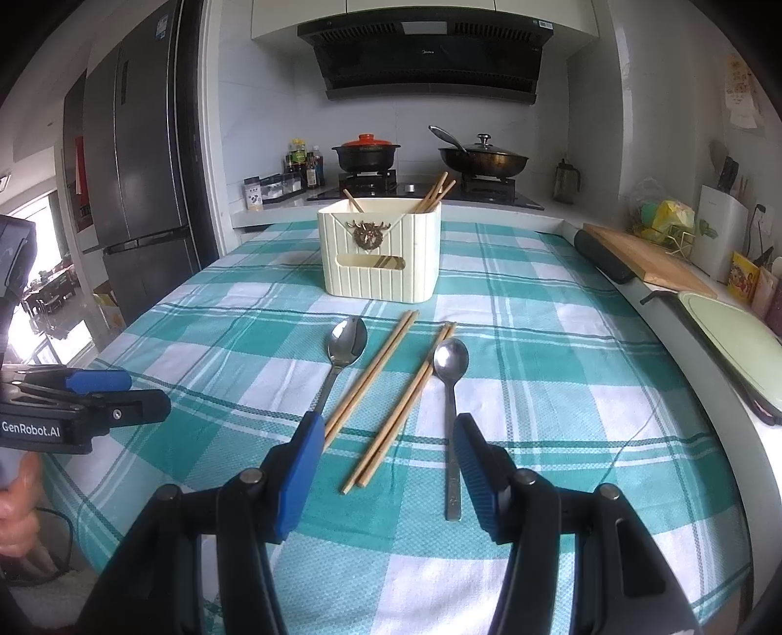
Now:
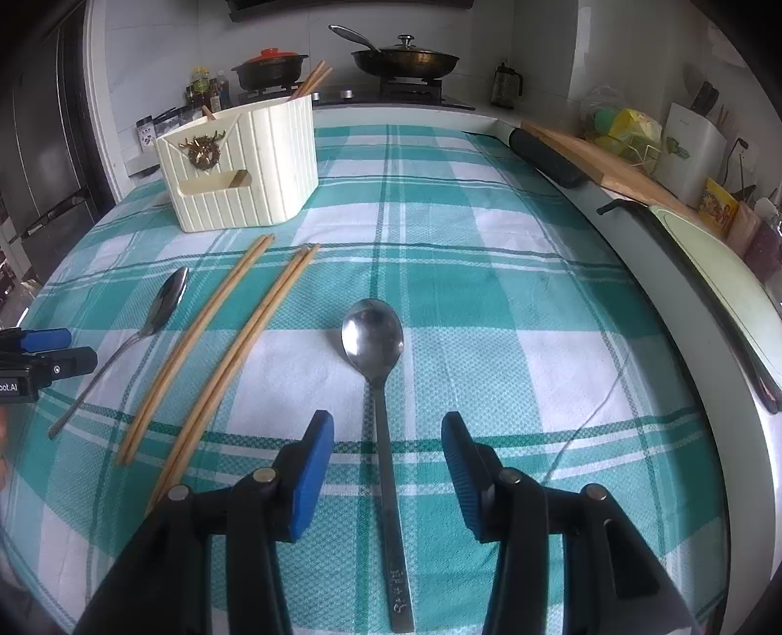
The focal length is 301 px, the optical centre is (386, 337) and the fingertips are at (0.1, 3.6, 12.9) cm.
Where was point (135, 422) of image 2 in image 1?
[329, 425]
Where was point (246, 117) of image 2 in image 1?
[409, 218]
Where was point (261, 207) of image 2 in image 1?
[407, 288]
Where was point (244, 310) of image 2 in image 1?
[412, 362]
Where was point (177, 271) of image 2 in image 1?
[352, 325]
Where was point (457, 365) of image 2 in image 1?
[556, 402]
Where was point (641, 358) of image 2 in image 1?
[669, 402]
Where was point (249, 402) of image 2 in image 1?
[430, 418]
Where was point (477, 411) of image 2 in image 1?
[570, 426]
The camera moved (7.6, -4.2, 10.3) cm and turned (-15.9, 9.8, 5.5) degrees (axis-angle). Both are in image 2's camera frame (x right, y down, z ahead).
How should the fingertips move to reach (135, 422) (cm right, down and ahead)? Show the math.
Match in image 1: (329, 425)
Lens distortion: too large to triangulate
Estimated depth ≈ 13.7 cm
Right of the camera ≈ -16.1 cm
Down from the camera ≈ 5.4 cm
From the fingertips = (right, down, depth) - fingertips = (-16.1, 5.4, 13.7) - (0.1, 3.6, 12.9) = (-16.2, 1.8, 0.8) cm
Between the fingers? no
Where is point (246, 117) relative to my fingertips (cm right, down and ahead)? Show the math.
Match in image 1: (409, 218)
Lens distortion: too large to triangulate
Estimated depth ≈ 18.6 cm
Right of the camera ≈ -12.0 cm
Down from the camera ≈ -19.0 cm
From the fingertips = (right, down, depth) - fingertips = (-12.0, -19.0, 18.6) - (0.1, 3.6, 12.9) = (-12.1, -22.6, 5.7) cm
Between the fingers? no
